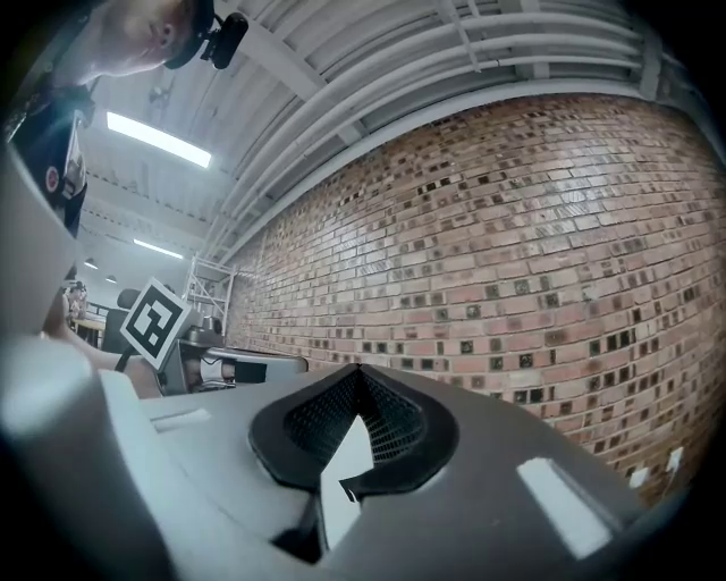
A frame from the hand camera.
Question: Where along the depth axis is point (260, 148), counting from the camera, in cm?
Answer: 150.4

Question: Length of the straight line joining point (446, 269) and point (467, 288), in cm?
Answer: 11.0

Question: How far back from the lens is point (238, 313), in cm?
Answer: 182.0

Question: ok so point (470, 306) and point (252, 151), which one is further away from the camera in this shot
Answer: point (252, 151)

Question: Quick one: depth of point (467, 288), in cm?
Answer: 55.4

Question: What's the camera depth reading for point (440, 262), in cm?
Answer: 63.6

